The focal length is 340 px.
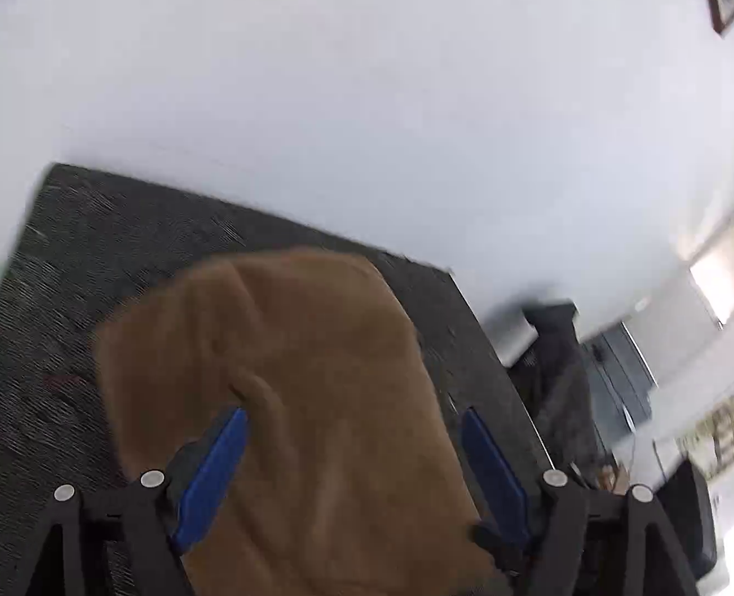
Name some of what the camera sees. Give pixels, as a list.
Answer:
- brown fleece garment (294, 384)
- dark patterned table (63, 273)

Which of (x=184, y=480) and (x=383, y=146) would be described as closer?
(x=184, y=480)

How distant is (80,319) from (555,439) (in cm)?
108.9

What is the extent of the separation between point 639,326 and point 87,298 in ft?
11.625

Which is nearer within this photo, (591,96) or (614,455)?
(591,96)

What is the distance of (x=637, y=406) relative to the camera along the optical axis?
2.154 m

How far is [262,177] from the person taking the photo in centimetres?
41.0

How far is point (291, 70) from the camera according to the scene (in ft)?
0.989

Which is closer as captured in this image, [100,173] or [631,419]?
[100,173]

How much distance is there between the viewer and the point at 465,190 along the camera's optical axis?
56.5cm

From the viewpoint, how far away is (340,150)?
1.380ft

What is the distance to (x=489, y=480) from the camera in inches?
3.45

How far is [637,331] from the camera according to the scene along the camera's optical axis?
2.400 metres

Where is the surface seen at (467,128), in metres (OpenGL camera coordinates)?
(0.151, 0.257, -0.450)

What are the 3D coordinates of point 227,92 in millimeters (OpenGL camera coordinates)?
(-147, 225, -295)

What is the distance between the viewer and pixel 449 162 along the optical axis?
1.641 ft

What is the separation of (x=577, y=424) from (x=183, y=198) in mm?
1135

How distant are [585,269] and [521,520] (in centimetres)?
123.7
